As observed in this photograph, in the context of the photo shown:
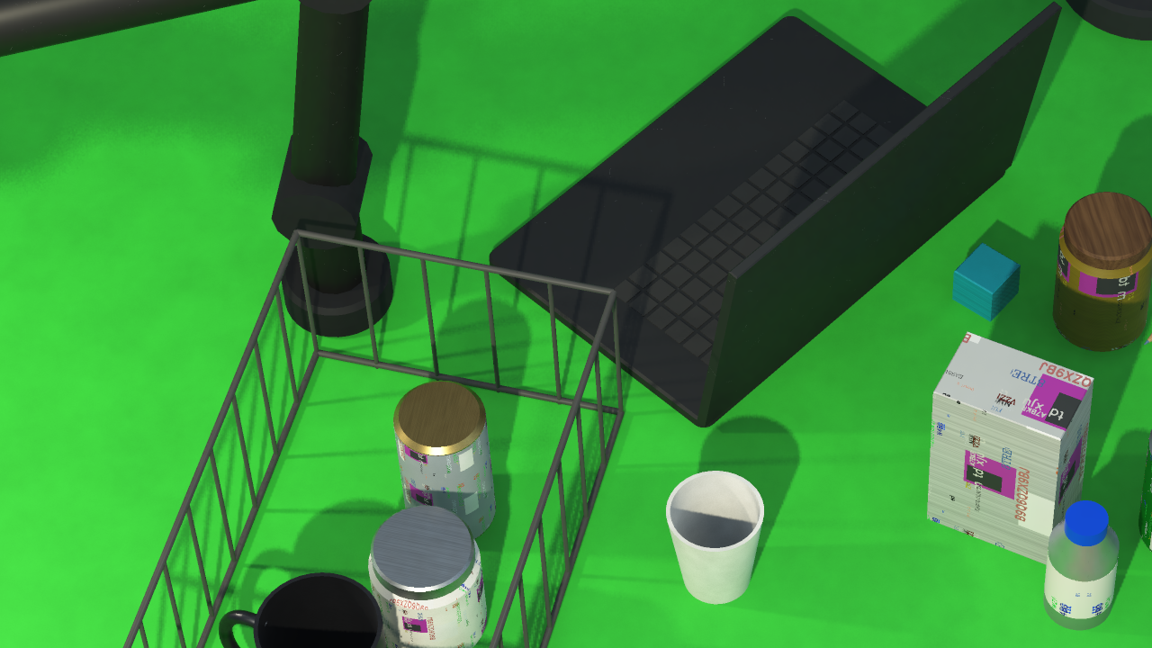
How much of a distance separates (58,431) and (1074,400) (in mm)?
768

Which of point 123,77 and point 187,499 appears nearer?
point 187,499

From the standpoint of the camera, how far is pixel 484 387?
2.834 m

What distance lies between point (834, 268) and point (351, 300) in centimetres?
37.0

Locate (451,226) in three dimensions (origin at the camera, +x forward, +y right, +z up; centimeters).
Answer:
(293.7, -9.7, 7.6)

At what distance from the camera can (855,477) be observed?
277.3 cm

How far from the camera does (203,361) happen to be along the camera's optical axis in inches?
112.86

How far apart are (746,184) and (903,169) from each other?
0.740ft

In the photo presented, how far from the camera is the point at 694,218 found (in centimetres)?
291.5

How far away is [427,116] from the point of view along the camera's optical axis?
3007 millimetres

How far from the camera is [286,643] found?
8.708 feet

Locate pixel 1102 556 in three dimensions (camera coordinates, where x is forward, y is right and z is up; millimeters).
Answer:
(2624, 367, -162)

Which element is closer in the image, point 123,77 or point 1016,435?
point 1016,435

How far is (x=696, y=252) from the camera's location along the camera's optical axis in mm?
2893

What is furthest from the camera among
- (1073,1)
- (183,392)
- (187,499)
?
(1073,1)

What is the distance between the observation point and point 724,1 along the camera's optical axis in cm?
306.8

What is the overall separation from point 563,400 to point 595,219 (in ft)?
0.561
